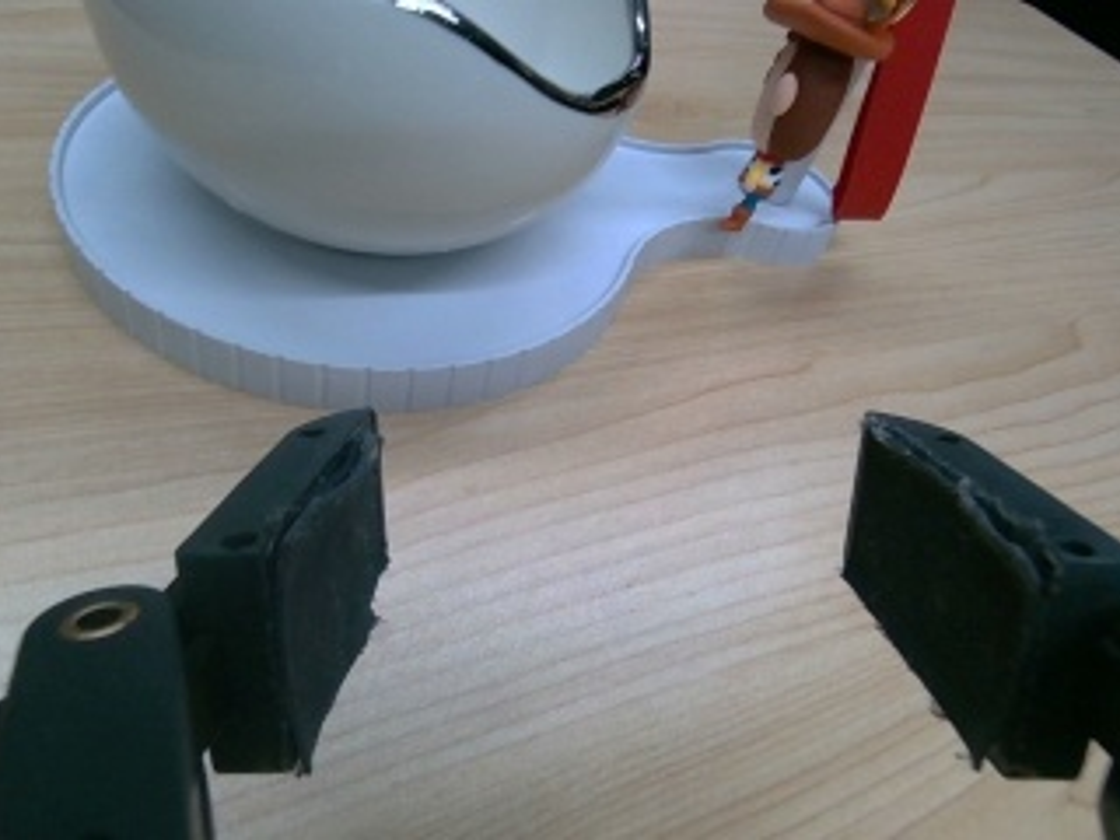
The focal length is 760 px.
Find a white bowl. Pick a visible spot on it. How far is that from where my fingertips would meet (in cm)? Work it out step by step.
Where the fingertips would meet: pixel (611, 470), depth ≈ 11.4 cm
White bowl: pixel (390, 124), depth ≈ 14.9 cm
Forward = object depth - fingertip depth = 14.9 - 11.4 = 3.5 cm
Right of the fingertips ≈ -4.0 cm
Down from the fingertips ≈ -6.6 cm
Straight-line distance = √(forward² + right² + down²) = √(3.5² + (-4.0)² + (-6.6)²) = 8.5 cm
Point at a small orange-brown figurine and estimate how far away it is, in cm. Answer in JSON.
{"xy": [806, 106], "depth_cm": 21.8}
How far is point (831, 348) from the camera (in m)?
0.249
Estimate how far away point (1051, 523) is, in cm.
7.2
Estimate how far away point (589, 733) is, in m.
0.150
